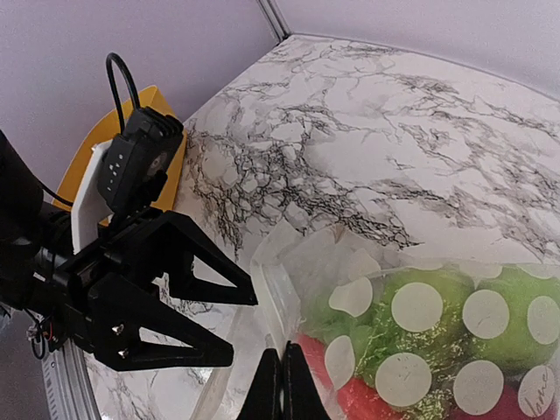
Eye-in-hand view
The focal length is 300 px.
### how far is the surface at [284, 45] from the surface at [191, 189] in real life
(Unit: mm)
About 394 millimetres

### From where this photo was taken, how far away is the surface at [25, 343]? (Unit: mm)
About 445 millimetres

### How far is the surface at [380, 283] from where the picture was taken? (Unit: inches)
About 9.2 inches

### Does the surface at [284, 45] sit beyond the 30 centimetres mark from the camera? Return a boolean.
True

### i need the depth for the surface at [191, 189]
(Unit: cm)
About 44.9 centimetres

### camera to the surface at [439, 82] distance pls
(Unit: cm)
About 34.9 centimetres

